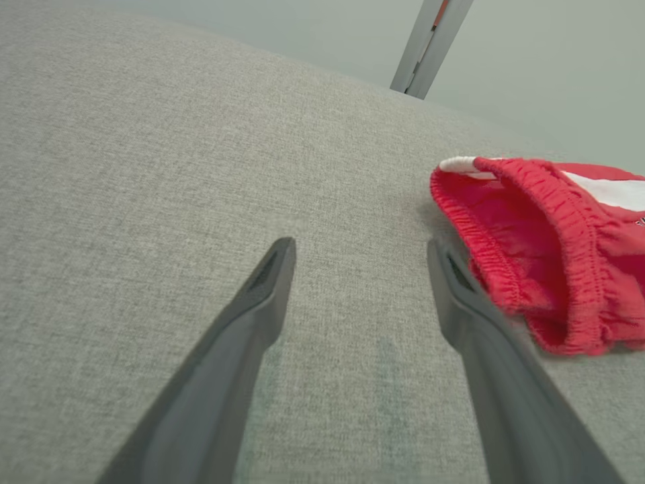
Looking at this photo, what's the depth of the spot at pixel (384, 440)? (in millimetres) 120 mm
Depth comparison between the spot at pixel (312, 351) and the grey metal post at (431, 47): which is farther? The grey metal post at (431, 47)
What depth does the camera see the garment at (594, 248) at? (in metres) 0.139 m
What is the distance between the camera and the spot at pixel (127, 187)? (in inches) 6.4 in
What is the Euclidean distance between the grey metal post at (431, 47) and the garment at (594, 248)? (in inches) 21.9 in
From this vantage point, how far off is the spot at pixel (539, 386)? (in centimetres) 5.9 cm
